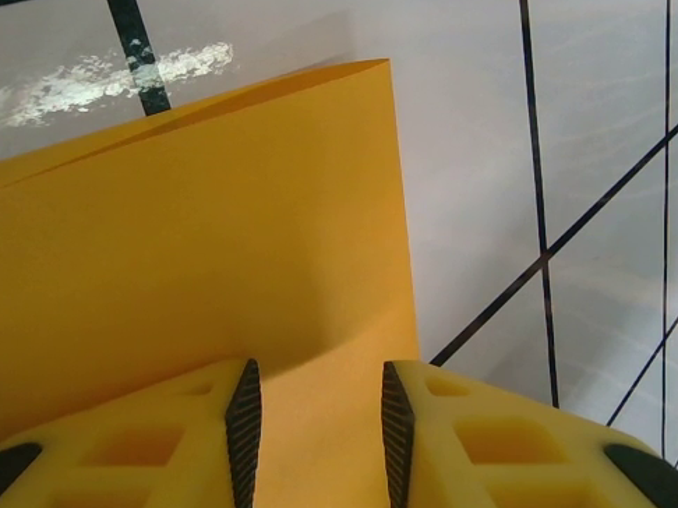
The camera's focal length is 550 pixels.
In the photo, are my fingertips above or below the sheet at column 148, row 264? below
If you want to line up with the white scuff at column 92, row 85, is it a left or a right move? left
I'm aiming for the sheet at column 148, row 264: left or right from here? left
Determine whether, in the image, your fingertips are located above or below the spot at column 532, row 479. above
